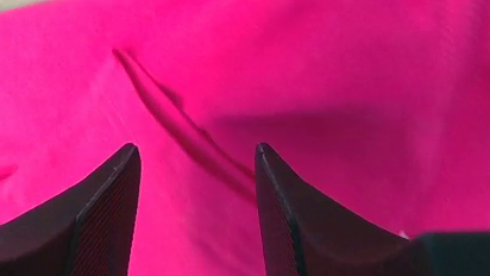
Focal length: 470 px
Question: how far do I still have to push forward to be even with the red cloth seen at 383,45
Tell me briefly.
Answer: 29 millimetres from the fingertips.

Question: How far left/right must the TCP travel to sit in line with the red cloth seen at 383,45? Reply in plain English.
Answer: 62 millimetres right to line up with the red cloth seen at 383,45.

